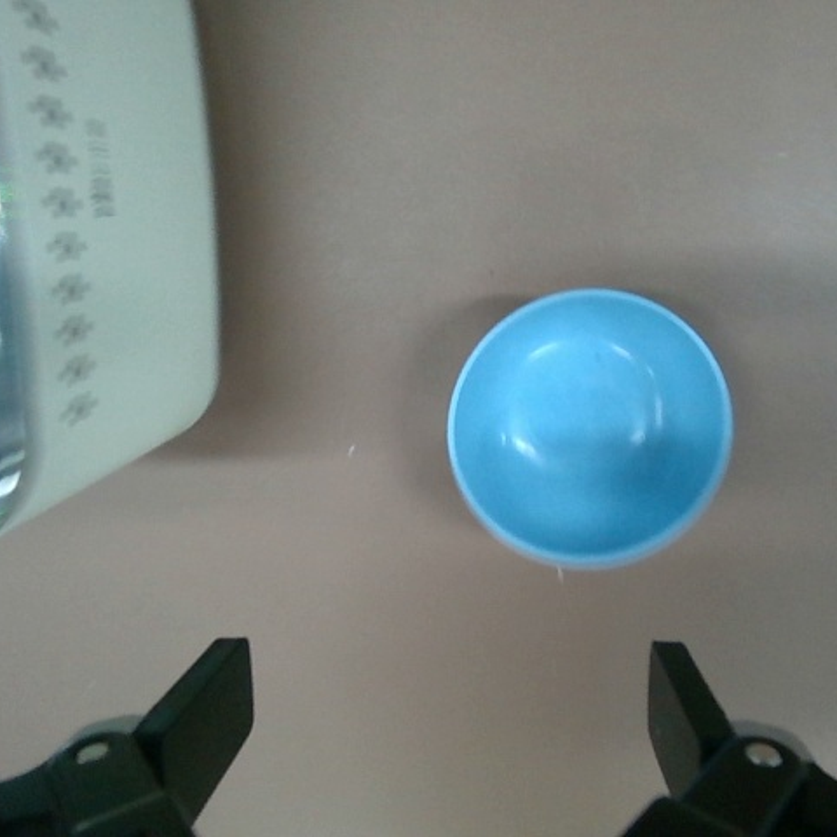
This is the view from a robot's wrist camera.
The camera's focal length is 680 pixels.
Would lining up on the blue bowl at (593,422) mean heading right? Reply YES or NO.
YES
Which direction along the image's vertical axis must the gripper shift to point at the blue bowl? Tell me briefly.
In the picture, up.
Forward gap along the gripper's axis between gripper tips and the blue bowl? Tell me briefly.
Close to 18.9 centimeters.
